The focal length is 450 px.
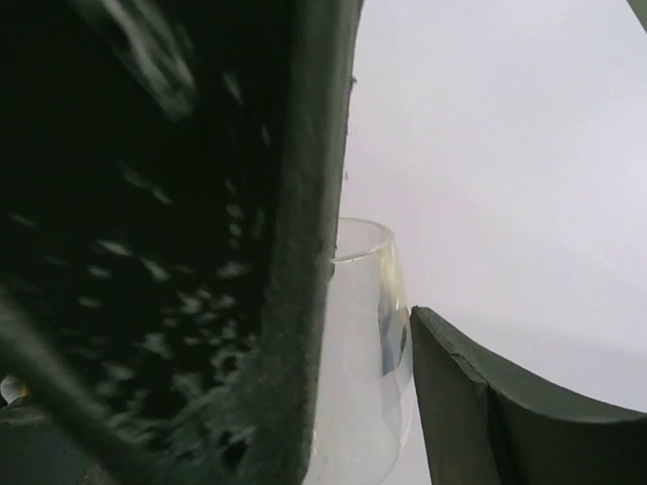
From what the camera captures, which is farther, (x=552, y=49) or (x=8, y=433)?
(x=552, y=49)

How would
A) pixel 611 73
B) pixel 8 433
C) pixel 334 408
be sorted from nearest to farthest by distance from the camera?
pixel 8 433 < pixel 334 408 < pixel 611 73

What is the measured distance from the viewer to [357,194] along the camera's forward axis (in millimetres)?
647

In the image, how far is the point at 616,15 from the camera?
1.887ft

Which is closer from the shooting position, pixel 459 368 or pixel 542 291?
pixel 459 368

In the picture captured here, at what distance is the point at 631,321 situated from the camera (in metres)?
0.632

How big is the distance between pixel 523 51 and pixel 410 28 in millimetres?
152

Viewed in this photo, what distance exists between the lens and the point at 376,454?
0.425 feet

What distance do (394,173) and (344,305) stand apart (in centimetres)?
53.8

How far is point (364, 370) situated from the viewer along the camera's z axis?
4.90 inches

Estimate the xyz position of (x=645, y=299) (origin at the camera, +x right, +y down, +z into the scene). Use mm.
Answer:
(454, 81, 625)

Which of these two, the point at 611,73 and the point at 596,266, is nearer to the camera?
the point at 611,73

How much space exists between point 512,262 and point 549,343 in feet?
0.440

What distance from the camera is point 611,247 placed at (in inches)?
24.40

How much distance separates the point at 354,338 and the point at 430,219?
0.543 metres

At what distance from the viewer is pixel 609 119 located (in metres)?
0.595

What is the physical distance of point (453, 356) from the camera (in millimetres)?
99

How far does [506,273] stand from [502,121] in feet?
0.690

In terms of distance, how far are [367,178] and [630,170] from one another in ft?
1.158

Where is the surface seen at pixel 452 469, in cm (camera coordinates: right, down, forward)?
(2.9, 5.2, 10.1)

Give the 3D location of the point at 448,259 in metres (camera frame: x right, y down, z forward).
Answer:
(0.180, 0.024, 0.648)

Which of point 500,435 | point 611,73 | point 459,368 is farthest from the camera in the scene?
point 611,73

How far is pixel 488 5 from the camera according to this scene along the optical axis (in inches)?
23.25
